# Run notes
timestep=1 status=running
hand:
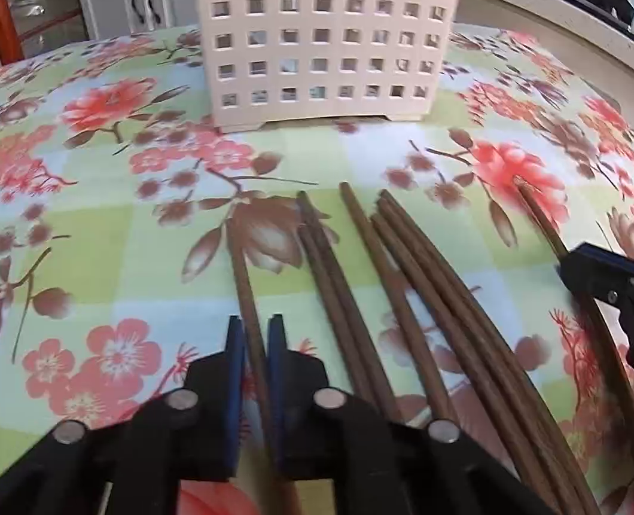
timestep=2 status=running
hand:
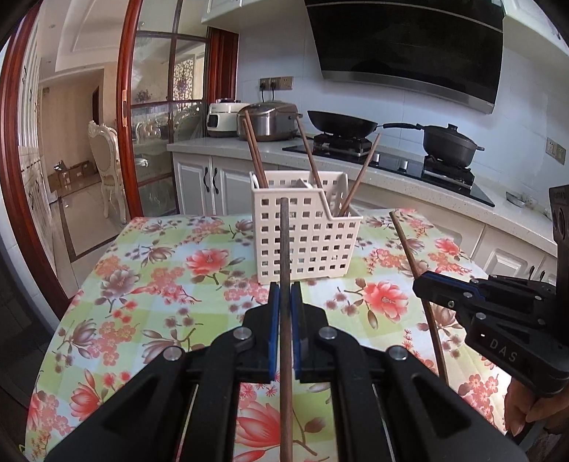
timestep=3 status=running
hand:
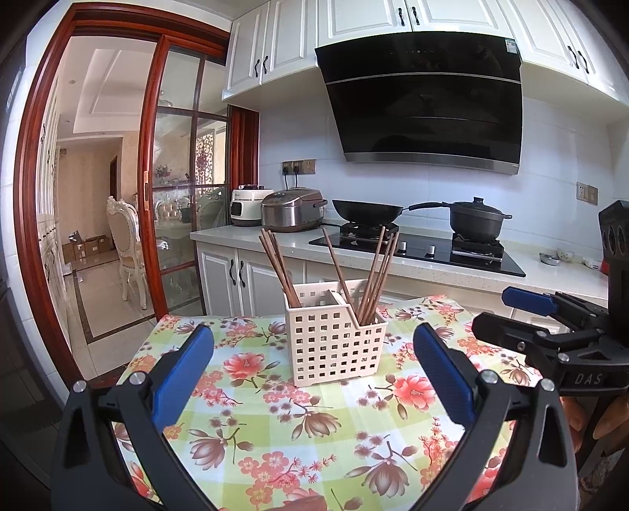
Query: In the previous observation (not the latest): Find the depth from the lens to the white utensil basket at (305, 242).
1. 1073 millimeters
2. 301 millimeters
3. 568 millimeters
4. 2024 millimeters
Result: 2. 301 millimeters
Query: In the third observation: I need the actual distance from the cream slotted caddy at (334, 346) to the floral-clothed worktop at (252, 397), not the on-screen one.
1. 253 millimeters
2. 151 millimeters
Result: 2. 151 millimeters
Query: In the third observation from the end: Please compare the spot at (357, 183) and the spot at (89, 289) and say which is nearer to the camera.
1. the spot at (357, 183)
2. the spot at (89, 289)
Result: 2. the spot at (89, 289)
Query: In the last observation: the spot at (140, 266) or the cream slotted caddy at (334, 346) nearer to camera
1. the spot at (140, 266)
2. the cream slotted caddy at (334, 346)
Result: 2. the cream slotted caddy at (334, 346)
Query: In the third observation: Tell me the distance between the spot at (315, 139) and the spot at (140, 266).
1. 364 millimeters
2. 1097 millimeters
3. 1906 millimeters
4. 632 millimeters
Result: 3. 1906 millimeters
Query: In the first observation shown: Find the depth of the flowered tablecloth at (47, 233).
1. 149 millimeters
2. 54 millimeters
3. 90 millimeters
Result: 1. 149 millimeters
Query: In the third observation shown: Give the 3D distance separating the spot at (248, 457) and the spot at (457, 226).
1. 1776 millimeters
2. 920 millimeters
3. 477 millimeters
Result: 2. 920 millimeters
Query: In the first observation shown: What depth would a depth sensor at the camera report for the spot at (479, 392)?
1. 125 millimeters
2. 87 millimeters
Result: 1. 125 millimeters
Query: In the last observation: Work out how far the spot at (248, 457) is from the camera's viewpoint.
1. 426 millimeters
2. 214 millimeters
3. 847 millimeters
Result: 2. 214 millimeters
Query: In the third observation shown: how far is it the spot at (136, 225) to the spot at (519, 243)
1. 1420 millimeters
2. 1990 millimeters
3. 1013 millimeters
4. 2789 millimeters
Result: 4. 2789 millimeters
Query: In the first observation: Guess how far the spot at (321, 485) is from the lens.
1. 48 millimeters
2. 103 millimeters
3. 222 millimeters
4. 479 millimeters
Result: 2. 103 millimeters
